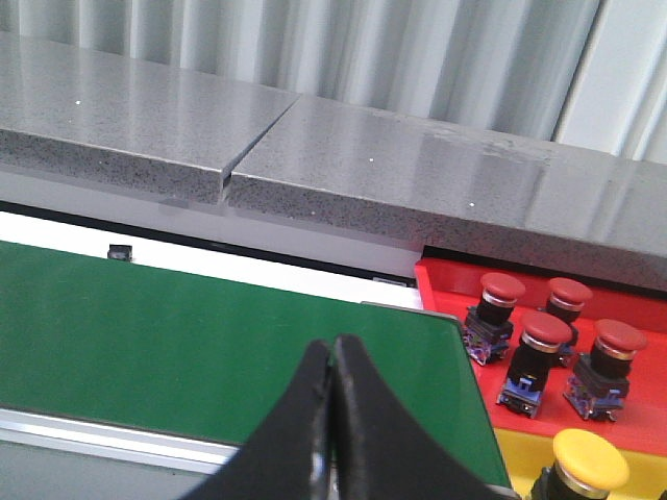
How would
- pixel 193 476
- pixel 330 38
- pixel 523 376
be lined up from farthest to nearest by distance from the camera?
pixel 330 38 > pixel 523 376 > pixel 193 476

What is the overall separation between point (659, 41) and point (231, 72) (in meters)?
0.854

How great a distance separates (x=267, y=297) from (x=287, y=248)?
0.685ft

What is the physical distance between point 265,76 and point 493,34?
486mm

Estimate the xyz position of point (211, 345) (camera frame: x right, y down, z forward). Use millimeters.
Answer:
(-72, 65, 312)

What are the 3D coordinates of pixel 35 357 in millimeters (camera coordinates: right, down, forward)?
(-157, 64, 276)

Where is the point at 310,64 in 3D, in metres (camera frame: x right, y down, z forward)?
(-0.043, -0.377, 1.117)

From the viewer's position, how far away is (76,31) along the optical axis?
112.5 cm

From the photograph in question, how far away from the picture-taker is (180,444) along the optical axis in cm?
24.5

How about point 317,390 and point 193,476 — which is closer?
point 317,390

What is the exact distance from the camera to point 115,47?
1144mm

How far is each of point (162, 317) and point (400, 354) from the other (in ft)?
0.513

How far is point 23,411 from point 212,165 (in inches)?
13.19

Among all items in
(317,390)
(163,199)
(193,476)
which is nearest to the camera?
(317,390)

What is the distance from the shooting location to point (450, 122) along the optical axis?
3.726 feet

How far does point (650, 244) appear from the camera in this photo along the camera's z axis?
21.76 inches

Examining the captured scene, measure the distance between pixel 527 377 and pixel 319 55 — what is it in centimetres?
90.0

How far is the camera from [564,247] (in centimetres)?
53.1

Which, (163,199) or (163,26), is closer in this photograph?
(163,199)

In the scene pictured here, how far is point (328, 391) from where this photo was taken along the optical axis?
0.292ft

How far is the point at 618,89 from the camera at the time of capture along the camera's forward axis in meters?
1.019

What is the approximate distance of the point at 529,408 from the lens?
399mm

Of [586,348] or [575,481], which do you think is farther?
[586,348]
